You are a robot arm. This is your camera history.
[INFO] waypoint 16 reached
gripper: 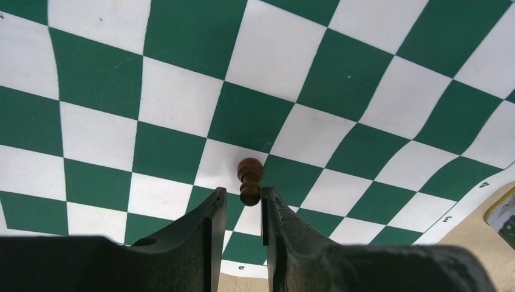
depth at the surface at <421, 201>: 0.19 m
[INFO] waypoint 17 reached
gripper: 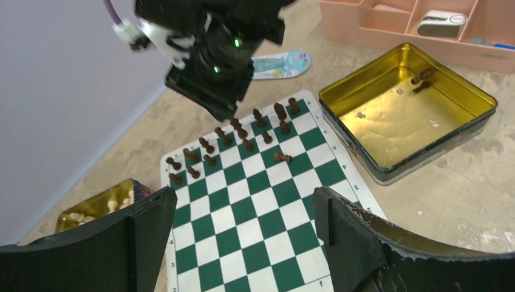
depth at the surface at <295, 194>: 0.40 m
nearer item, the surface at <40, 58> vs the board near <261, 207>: the board near <261, 207>
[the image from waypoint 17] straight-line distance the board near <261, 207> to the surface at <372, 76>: 0.29 m
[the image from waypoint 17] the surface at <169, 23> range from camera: 0.24 m
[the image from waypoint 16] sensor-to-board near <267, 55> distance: 0.12 m
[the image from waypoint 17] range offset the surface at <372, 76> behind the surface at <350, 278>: 0.35 m
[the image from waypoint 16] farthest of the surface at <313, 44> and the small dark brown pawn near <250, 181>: the small dark brown pawn near <250, 181>
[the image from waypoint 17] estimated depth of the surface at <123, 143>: 0.61 m
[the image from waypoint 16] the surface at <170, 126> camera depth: 0.14 m
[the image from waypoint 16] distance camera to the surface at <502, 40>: 0.12 m
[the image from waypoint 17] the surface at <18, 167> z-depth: 0.53 m
